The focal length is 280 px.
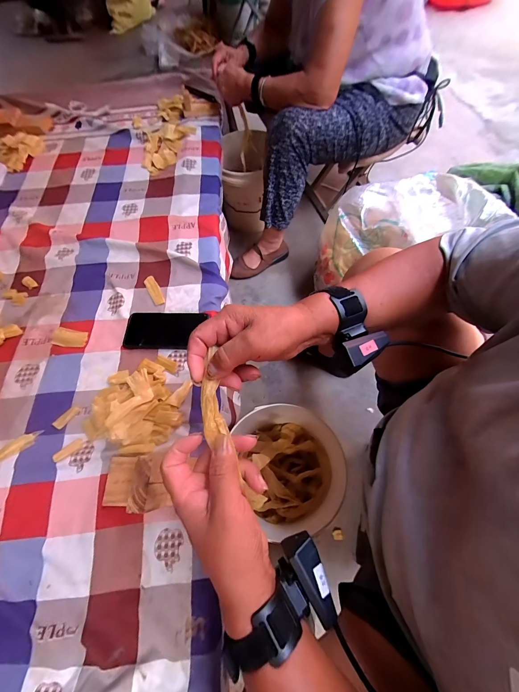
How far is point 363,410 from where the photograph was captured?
822mm

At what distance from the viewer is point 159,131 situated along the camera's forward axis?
79.2 cm

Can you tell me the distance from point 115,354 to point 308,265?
758mm

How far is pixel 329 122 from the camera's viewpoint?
67.3 centimetres

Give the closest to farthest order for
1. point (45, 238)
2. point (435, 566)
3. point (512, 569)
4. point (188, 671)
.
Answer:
point (512, 569) → point (435, 566) → point (188, 671) → point (45, 238)

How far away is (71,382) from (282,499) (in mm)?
498

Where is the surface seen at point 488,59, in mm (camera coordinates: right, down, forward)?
(1252, -1570, 1516)

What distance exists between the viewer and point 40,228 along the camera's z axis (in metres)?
0.68

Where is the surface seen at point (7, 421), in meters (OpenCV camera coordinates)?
(-0.447, 0.133, 0.491)

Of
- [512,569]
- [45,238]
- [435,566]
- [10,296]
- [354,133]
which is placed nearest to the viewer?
[512,569]

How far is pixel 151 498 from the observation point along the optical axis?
0.35 m

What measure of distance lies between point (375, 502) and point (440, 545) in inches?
3.64

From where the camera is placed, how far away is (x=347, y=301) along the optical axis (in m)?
0.30

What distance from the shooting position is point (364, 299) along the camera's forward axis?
30.5 centimetres

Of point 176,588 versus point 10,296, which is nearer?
point 176,588

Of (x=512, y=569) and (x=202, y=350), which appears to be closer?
(x=512, y=569)

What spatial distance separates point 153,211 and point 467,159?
1431 mm

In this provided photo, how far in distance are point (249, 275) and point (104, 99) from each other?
76.2cm

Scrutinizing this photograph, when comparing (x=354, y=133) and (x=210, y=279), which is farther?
(x=354, y=133)

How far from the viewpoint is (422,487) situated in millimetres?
283

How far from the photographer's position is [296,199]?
2.629 feet

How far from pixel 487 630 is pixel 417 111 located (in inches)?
42.21

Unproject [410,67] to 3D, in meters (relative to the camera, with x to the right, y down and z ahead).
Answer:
(0.380, -0.703, 0.697)
